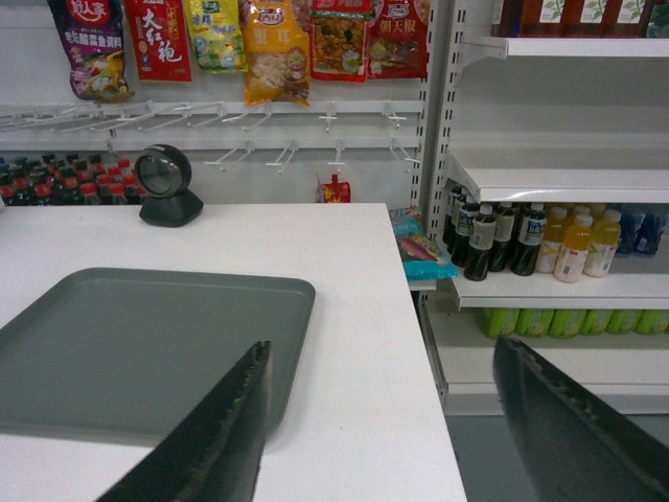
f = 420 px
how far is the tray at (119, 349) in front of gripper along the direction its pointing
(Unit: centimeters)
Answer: 26.7 cm
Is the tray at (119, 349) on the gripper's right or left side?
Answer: left
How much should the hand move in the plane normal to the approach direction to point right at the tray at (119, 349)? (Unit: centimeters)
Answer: left by 25.9 cm, down by 24.7 cm
